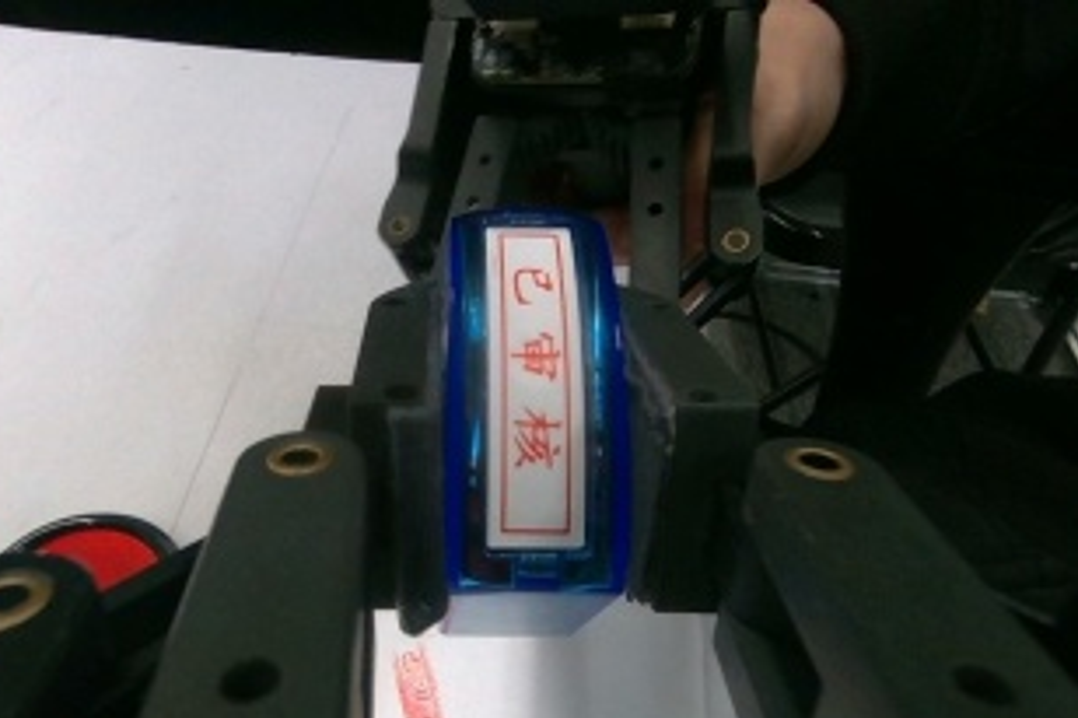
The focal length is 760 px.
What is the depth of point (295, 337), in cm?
33.2
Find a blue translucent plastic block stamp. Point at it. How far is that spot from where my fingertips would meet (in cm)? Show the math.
Where the fingertips would meet: at (498, 387), depth ≈ 10.8 cm
Blue translucent plastic block stamp: at (533, 359), depth ≈ 9.8 cm
Forward = object depth − fingertip depth = 9.8 − 10.8 = -1.0 cm
Right of the fingertips ≈ 0.4 cm
Down from the fingertips ≈ -0.3 cm
Straight-line distance = √(forward² + right² + down²) = √((-1.0)² + 0.4² + (-0.3)²) = 1.1 cm
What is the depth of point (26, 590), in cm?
6.3
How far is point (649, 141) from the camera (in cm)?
16.1
